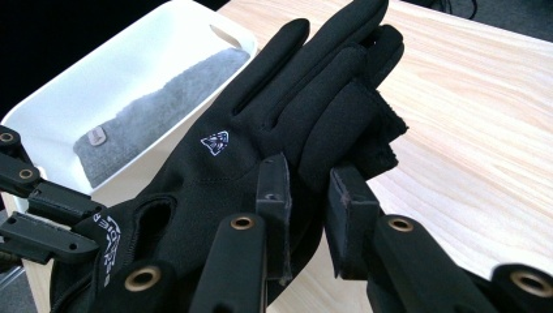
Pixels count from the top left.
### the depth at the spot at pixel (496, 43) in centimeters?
approximately 33.7 cm

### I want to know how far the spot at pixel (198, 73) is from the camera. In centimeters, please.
approximately 33.4 cm

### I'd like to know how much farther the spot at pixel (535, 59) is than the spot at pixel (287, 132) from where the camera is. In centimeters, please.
approximately 21.4 cm

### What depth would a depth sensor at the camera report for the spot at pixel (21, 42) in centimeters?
approximately 56.0 cm

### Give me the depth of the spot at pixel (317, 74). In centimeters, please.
approximately 10.6 cm

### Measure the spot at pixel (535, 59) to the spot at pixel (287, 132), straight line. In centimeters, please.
approximately 37.0 cm

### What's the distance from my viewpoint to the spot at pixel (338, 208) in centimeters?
approximately 8.0 cm

